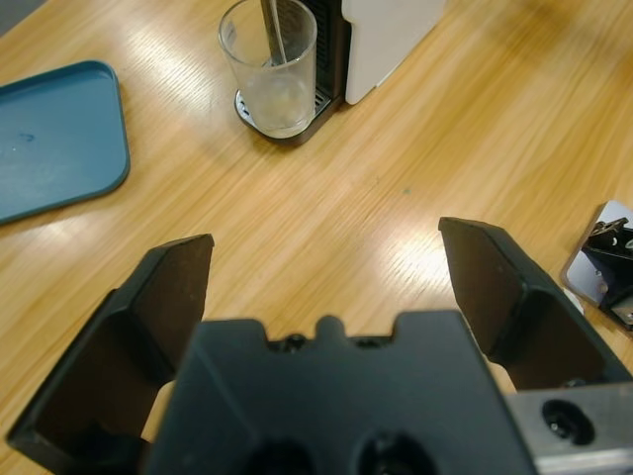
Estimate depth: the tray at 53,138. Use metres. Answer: roughly 0.311 metres
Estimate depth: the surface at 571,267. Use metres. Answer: roughly 0.280 metres
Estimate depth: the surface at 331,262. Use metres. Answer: roughly 0.287 metres
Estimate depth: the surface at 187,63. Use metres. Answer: roughly 0.339 metres
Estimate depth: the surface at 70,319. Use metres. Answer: roughly 0.270 metres
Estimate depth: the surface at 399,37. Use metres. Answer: roughly 0.295 metres
